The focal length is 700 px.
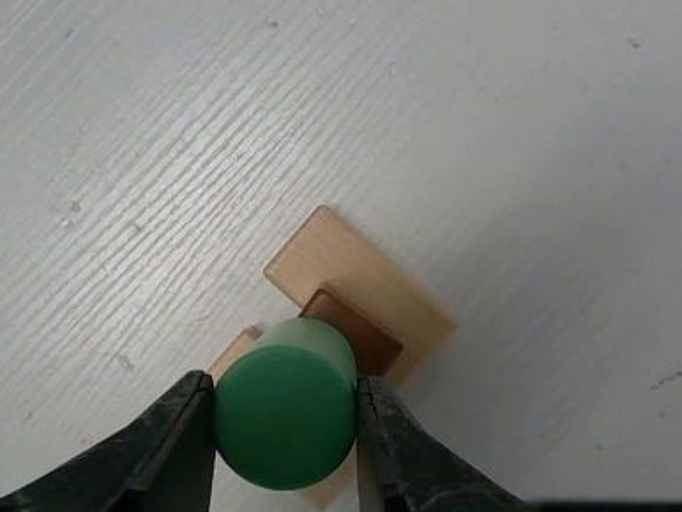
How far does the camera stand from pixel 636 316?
23.9cm

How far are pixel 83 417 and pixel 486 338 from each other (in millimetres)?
143

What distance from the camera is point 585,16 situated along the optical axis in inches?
9.36

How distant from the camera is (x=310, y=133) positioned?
236 millimetres

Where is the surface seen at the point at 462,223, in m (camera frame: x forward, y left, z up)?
(0.238, -0.041, 0.011)

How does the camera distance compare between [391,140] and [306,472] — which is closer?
[306,472]

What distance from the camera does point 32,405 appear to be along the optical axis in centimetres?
23.5

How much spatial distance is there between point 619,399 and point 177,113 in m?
0.180

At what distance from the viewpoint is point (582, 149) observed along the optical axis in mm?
238

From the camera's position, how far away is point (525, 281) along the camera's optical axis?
23.8cm

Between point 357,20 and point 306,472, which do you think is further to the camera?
point 357,20

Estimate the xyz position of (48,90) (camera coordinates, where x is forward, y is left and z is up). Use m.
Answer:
(0.234, 0.098, 0.055)

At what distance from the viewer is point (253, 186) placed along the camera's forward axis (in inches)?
9.28

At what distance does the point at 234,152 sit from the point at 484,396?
11.9 cm

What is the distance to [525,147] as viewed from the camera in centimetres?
23.8

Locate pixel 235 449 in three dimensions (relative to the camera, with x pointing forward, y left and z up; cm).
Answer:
(13.7, 2.1, -3.9)

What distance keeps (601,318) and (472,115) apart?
8.2 centimetres

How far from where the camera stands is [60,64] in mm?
234

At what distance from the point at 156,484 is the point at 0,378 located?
176 mm

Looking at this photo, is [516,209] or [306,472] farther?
[516,209]

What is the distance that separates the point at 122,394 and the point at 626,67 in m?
0.203
